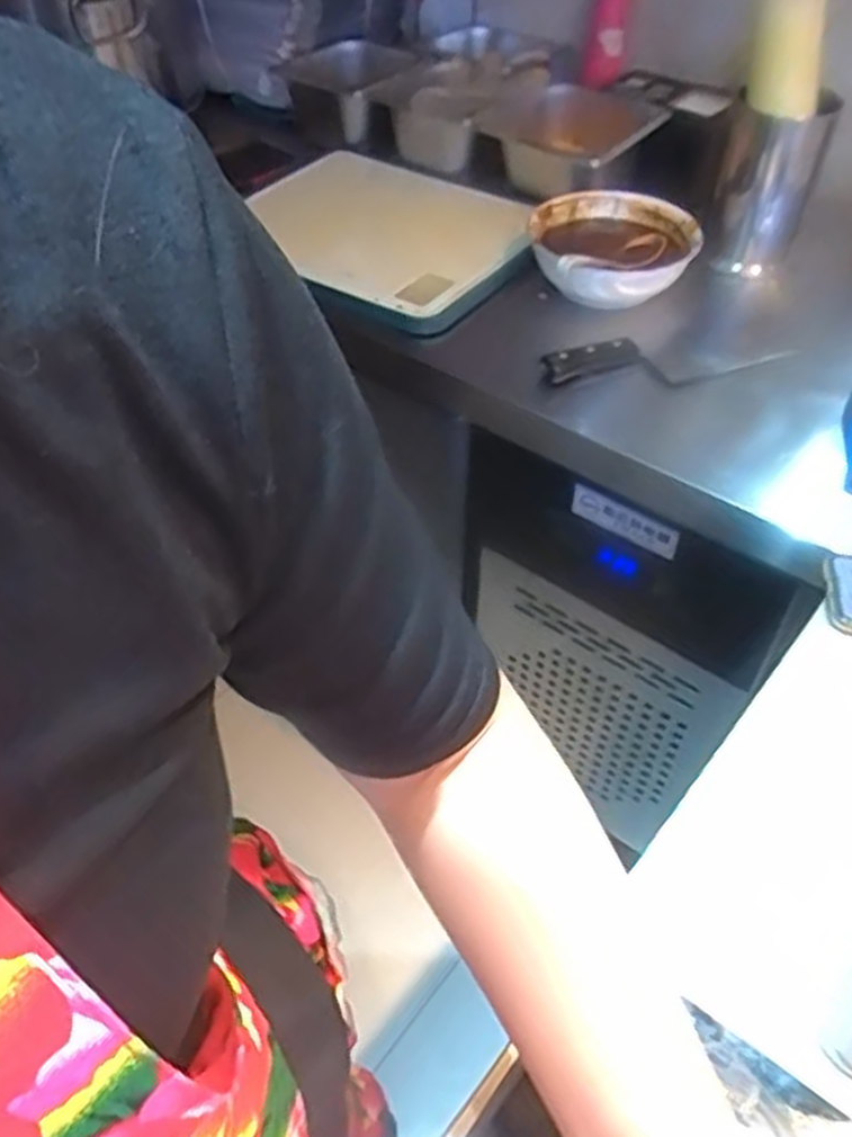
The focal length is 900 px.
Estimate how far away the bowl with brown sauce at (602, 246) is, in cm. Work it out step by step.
Opposite edges: (531, 247), (702, 247)
Actual size ≈ 18.3 cm
Size in pixels = 702 - 531 = 171 px
Depth = focal length · actual size / size in pixels = 900 · 18.3 / 171 = 96.3 cm
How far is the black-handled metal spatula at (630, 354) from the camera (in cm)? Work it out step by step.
Opposite edges: (540, 357), (789, 356)
Actual size ≈ 24.3 cm
Size in pixels = √((789 - 540)² + (357 - 356)²) = 249 px
Depth = focal length · actual size / size in pixels = 900 · 24.3 / 249 = 87.8 cm
